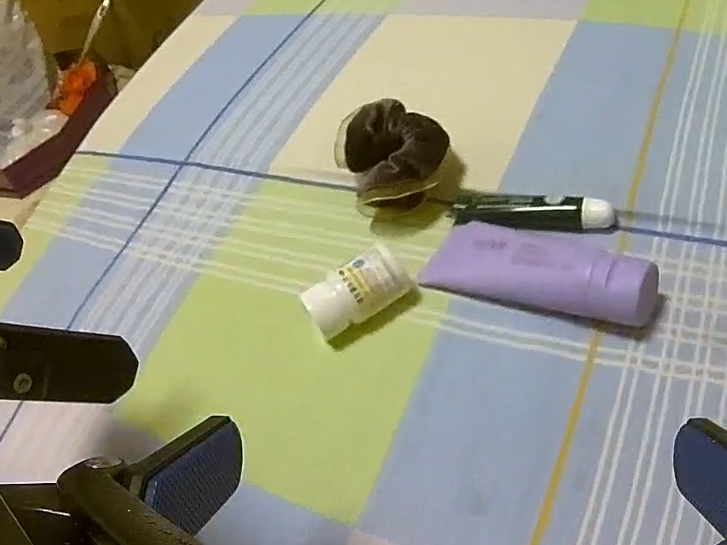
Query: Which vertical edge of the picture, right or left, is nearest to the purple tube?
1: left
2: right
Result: 2: right
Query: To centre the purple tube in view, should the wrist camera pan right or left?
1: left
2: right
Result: 2: right
